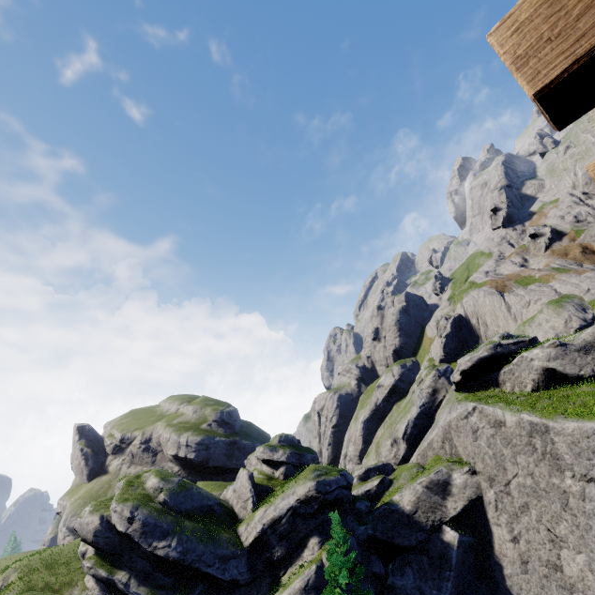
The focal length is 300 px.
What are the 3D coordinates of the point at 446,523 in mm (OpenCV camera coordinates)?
(14556, 22030, 29305)

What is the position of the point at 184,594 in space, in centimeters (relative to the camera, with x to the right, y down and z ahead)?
(-1013, 2664, 2701)

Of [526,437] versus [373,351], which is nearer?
[526,437]

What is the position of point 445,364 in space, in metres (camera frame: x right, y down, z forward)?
(24.55, 11.09, 49.73)

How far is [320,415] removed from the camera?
72064mm

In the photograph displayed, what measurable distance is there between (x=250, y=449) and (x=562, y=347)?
50679 millimetres

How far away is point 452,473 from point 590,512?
37.5ft

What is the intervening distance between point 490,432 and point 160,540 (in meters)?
32.3

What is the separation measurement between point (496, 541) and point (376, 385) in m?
38.3

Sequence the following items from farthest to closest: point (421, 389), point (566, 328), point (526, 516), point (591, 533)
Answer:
point (421, 389)
point (566, 328)
point (526, 516)
point (591, 533)

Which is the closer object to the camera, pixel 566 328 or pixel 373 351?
pixel 566 328

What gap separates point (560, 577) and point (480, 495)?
705 cm

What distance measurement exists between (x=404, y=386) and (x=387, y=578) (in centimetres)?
3682

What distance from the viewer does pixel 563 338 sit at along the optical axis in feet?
102

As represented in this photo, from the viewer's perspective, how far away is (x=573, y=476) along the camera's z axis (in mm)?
21356

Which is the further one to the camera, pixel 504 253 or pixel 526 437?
pixel 504 253

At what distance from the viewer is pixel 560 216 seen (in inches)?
2741

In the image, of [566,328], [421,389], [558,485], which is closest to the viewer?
[558,485]

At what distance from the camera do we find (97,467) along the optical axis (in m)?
58.4

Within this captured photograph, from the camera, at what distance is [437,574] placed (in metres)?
27.5

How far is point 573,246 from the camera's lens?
193ft

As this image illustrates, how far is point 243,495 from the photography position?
3360 centimetres

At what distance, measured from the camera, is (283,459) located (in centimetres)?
3843
